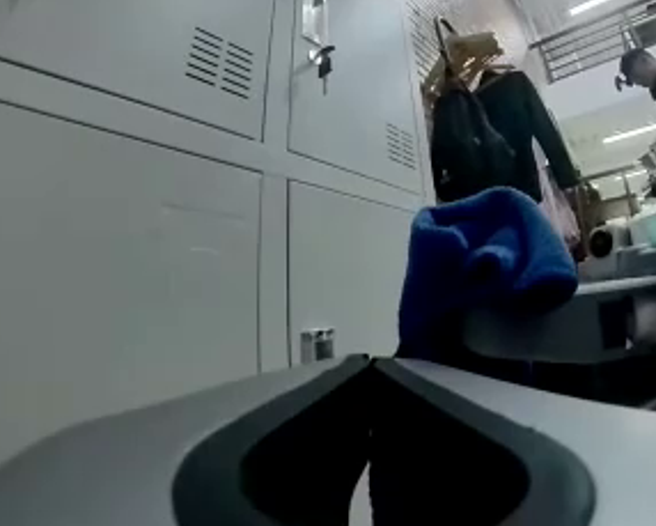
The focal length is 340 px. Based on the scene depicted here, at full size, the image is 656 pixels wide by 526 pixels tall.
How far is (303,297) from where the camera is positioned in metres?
0.335

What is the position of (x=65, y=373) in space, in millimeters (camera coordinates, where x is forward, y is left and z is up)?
(198, 166, -75)

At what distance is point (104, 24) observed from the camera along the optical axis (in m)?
0.219

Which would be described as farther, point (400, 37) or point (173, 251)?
point (400, 37)

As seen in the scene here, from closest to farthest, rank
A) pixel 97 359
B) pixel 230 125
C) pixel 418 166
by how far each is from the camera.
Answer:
1. pixel 97 359
2. pixel 230 125
3. pixel 418 166

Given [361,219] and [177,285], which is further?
[361,219]

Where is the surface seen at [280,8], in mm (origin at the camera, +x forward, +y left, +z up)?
(353, 66, 308)

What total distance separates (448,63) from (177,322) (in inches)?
59.43

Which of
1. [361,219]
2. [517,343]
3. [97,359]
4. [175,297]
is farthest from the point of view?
[361,219]

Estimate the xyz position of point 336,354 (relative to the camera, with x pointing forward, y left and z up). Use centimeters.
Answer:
(35.2, -0.7, -9.3)

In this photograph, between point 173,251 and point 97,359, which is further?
point 173,251

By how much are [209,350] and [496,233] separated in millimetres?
224

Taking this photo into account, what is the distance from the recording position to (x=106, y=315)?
220mm

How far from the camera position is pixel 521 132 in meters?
1.256

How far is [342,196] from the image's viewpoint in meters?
0.389

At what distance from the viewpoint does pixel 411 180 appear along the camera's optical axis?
19.49 inches

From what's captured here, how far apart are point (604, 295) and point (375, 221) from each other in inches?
12.43

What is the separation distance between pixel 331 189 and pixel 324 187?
0.011m

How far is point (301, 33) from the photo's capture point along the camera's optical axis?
0.373 m

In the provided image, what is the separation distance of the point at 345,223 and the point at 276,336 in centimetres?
14.7

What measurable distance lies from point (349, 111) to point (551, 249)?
1.193 feet

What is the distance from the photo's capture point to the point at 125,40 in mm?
232

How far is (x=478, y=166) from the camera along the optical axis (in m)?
1.107
